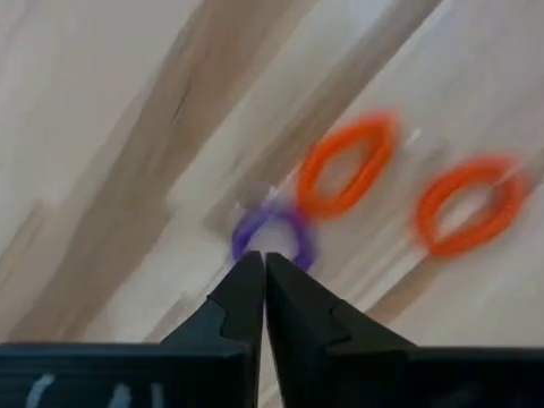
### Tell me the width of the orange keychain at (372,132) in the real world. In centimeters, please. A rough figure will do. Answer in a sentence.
The estimated width of the orange keychain at (372,132) is 3 cm.

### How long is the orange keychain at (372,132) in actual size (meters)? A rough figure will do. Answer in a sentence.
Judging from the image, the orange keychain at (372,132) is about 0.06 m long.

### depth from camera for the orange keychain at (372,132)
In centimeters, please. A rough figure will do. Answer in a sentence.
In camera coordinates, the orange keychain at (372,132) has a depth of 18 cm.

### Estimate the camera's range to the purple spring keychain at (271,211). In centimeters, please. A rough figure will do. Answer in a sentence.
The z-distance from the camera to the purple spring keychain at (271,211) is 19 cm.

